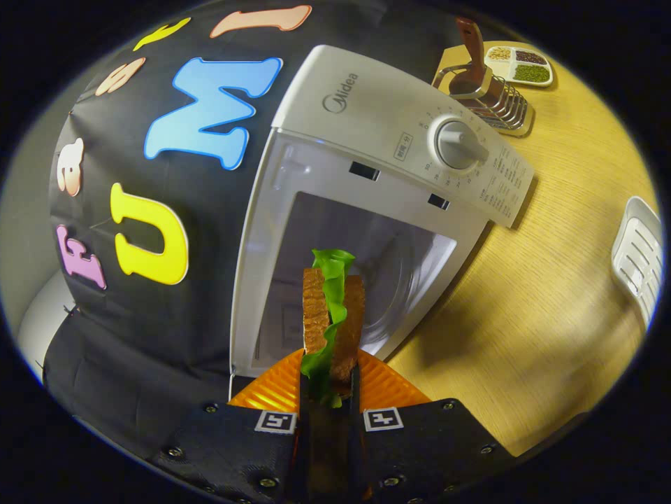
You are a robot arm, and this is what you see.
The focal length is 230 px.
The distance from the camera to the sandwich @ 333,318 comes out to 11cm.
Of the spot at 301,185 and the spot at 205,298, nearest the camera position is the spot at 301,185.
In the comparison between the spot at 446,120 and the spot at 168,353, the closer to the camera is the spot at 446,120.
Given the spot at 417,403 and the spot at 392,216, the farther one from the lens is the spot at 392,216.
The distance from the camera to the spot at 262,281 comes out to 18cm.
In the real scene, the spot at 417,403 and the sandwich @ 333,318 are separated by 7cm, point to point.
